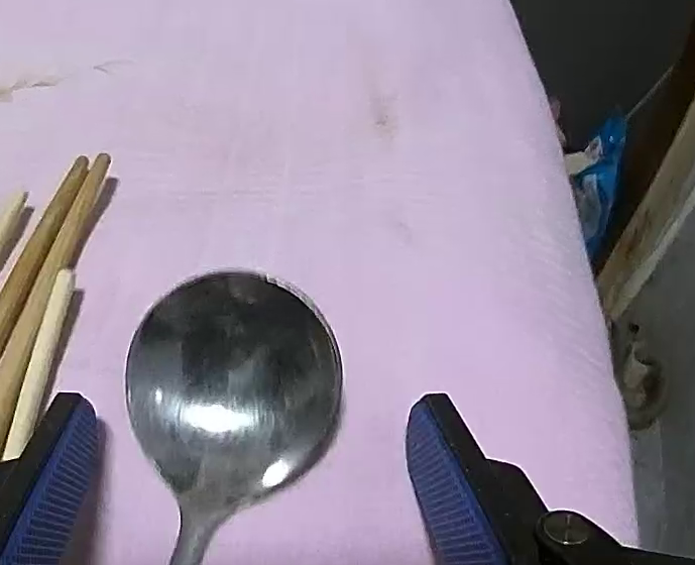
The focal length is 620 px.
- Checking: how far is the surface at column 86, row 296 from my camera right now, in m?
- Its depth is about 0.14 meters.
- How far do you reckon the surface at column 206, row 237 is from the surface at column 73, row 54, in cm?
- Looks like 11 centimeters.
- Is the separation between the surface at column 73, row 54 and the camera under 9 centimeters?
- No.
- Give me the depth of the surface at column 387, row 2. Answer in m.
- Looks like 0.26 meters.
